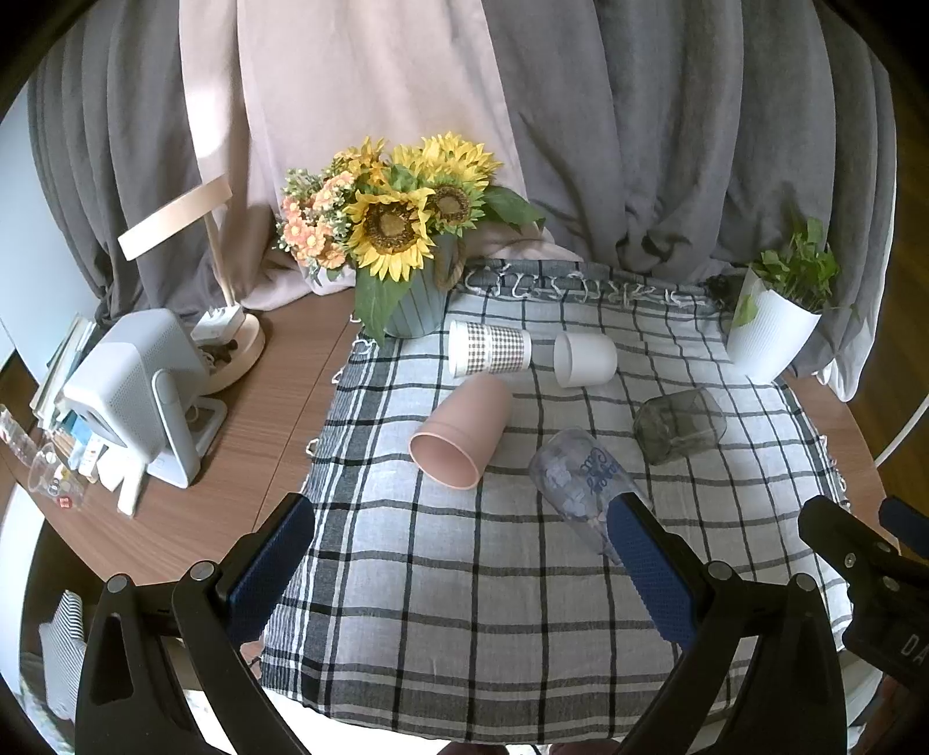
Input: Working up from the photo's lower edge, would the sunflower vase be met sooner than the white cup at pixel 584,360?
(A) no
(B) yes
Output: (A)
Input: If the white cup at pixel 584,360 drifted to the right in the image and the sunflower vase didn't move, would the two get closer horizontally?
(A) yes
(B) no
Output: (B)
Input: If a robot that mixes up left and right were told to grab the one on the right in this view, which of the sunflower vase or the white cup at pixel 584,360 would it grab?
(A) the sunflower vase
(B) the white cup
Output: (A)
